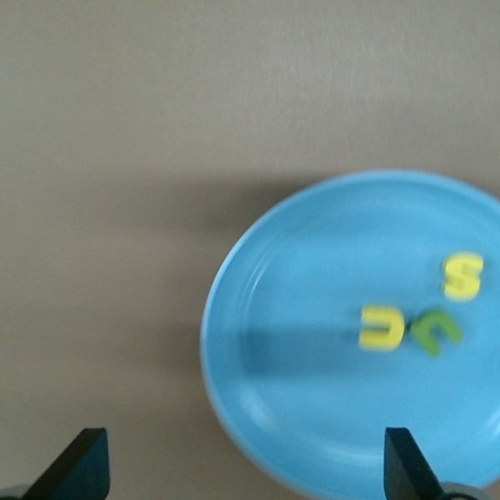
Tell me the sideways distance I'd have to cover to line up with the blue plate located at [306, 375]. Roughly is fine. Write numbers in words.
right: three centimetres
